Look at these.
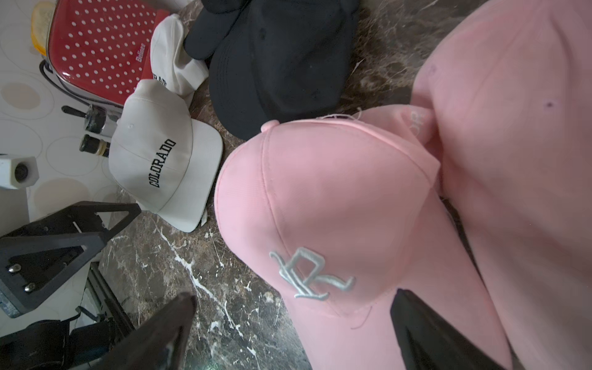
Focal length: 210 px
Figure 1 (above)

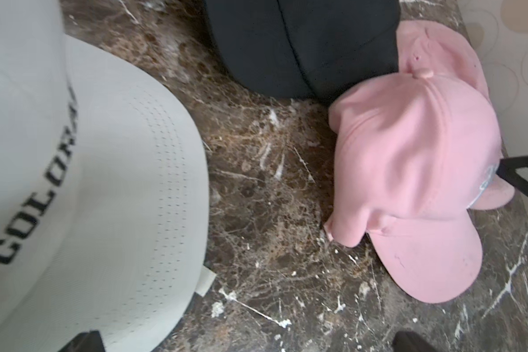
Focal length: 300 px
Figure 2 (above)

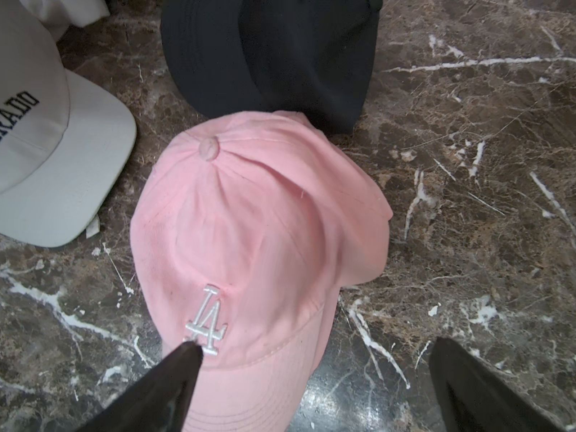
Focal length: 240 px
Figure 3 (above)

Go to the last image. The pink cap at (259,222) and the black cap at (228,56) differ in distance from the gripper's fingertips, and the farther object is the black cap.
